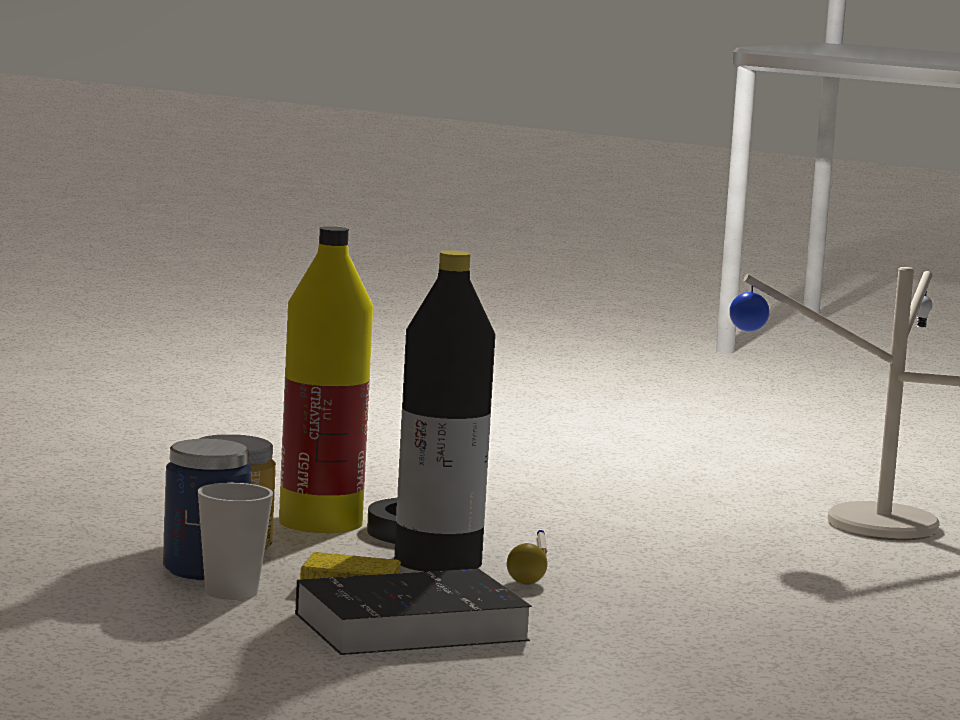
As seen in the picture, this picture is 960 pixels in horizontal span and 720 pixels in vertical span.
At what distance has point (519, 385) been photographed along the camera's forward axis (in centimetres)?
326.6

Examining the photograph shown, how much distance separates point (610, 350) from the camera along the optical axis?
3570 millimetres

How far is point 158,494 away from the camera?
2561 millimetres

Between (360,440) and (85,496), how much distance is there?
31.8 cm

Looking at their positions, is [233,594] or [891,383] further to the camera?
[891,383]

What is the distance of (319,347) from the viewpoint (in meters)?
2.407

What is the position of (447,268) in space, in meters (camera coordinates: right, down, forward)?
(-0.032, -0.089, 2.295)

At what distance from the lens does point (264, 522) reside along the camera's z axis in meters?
2.190

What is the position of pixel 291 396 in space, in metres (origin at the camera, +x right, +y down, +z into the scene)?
(-0.194, 0.037, 2.432)

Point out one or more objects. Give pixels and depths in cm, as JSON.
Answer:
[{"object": "bottle", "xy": [326, 393], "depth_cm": 241.5}, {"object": "ball", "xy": [527, 563], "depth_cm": 227.8}]

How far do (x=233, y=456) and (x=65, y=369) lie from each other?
3.337 ft

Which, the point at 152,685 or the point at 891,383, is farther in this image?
the point at 891,383

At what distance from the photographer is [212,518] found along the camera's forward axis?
2.175 m

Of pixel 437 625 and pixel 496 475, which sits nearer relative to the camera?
pixel 437 625

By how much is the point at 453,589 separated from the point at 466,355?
0.250 m

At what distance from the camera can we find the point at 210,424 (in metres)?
2.915

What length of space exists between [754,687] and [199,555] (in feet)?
1.810

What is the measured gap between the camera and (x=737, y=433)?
3.038 m
